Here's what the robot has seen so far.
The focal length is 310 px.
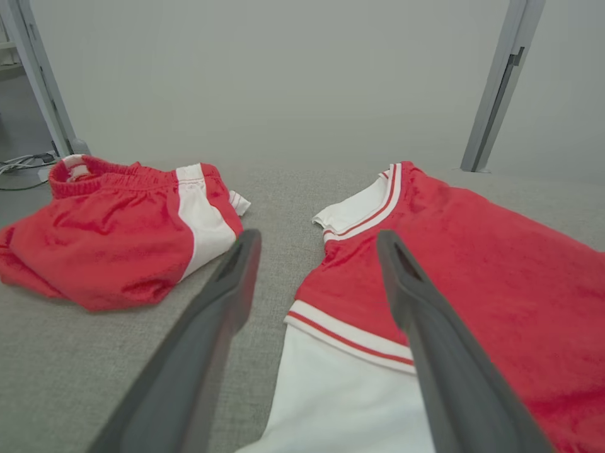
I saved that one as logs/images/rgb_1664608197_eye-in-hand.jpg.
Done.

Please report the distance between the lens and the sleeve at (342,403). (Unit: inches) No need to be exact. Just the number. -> 7
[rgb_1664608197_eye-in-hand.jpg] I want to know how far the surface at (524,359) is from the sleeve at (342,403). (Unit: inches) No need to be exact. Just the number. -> 4
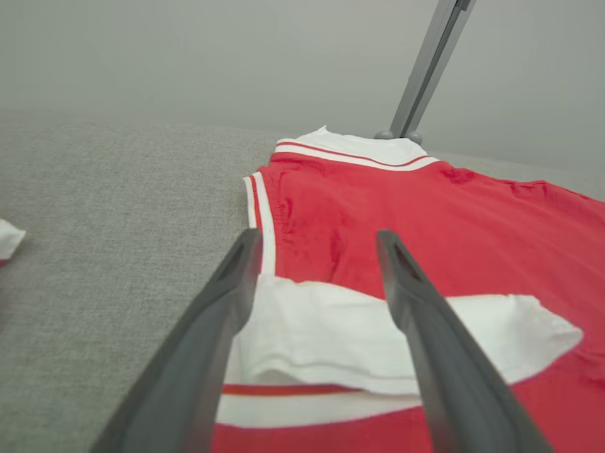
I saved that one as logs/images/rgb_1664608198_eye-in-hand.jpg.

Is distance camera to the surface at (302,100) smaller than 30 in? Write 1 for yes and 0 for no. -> 1
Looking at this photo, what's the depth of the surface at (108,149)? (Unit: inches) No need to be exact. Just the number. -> 10
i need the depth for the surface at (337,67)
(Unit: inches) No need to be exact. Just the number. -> 20
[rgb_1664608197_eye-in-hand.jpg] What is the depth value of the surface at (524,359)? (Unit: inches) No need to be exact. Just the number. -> 7
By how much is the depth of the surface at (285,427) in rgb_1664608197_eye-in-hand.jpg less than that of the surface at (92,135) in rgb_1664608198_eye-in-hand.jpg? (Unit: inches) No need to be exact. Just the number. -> 4
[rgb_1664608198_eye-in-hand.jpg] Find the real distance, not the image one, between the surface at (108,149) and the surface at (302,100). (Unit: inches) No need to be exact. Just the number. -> 15
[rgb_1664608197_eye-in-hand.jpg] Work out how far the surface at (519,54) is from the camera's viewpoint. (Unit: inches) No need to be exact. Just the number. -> 22
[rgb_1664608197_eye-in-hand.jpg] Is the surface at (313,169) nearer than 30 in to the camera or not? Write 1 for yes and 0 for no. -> 1
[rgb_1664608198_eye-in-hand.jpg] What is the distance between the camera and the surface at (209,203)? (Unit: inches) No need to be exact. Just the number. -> 8
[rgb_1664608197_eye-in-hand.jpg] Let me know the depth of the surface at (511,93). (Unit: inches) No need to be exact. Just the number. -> 23
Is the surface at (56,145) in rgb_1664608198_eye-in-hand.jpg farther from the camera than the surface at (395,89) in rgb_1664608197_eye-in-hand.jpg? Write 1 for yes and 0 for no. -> 0
